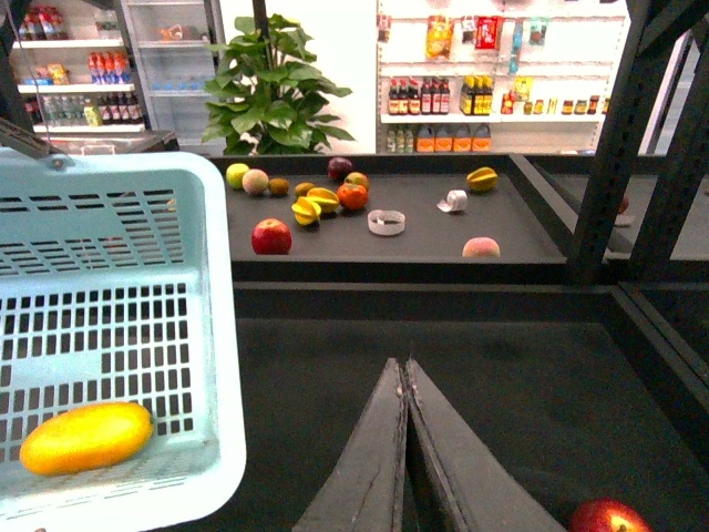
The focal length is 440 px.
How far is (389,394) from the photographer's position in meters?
0.084

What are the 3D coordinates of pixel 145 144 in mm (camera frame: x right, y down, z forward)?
(-666, -403, 1392)

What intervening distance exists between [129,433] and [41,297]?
201 mm

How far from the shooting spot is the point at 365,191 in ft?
4.077

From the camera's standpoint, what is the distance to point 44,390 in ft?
1.556

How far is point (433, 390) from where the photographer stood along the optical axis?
84 mm

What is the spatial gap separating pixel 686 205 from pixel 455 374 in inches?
19.49

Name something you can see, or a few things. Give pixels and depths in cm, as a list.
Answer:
- dark desk [499,367]: 71.9 cm

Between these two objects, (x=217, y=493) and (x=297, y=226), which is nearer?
(x=217, y=493)

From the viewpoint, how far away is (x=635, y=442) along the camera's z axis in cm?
59.7

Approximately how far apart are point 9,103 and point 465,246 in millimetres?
886

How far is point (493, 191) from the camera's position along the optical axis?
134.7cm

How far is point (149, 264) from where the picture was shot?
1.683 ft

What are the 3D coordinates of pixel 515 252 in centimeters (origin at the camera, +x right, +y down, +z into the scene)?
(37.6, -4.6, 103.6)

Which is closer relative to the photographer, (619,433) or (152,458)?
(152,458)

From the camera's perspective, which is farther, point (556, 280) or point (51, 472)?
point (556, 280)

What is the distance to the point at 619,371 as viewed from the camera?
704mm

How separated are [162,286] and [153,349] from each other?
7.5 centimetres
